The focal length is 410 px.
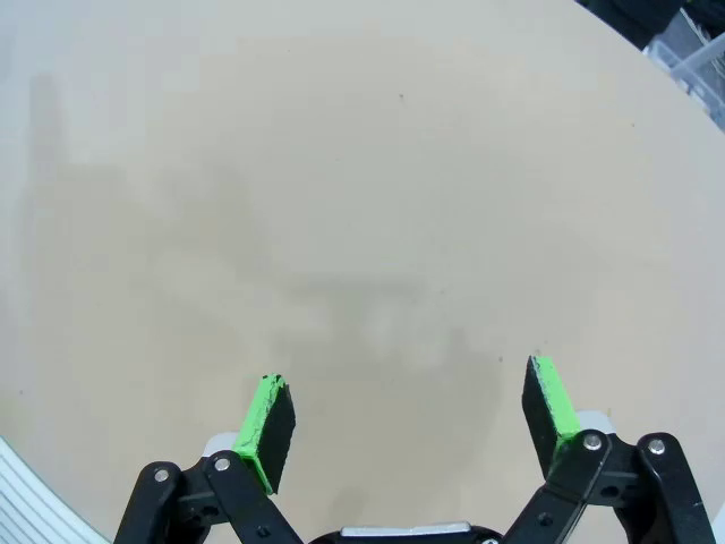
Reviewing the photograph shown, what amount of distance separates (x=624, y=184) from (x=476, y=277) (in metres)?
0.156

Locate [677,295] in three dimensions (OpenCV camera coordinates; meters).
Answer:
(0.263, 0.013, 0.272)

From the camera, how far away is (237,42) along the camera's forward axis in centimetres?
26.6

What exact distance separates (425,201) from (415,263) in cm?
4.2

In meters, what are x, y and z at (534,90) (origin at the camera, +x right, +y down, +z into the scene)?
(0.133, -0.148, 0.278)

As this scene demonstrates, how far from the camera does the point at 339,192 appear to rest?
0.848ft

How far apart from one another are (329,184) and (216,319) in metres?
0.111

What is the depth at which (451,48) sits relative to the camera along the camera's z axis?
276 millimetres

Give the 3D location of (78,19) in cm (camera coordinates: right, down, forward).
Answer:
(-27.1, -24.7, 26.4)

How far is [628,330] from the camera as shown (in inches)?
10.45

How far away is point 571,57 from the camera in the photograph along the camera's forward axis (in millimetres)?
285

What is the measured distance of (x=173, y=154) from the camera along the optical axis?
0.832 ft

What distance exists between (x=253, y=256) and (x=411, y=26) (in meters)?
0.213

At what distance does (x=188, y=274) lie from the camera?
0.246 meters

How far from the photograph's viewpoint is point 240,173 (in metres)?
0.255

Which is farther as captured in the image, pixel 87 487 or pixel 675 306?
pixel 675 306

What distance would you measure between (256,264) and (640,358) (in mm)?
291

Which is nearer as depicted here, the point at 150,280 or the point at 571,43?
the point at 150,280

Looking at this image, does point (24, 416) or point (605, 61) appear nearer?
point (24, 416)

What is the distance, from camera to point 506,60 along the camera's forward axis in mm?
279

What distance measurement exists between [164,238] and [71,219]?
0.084 m
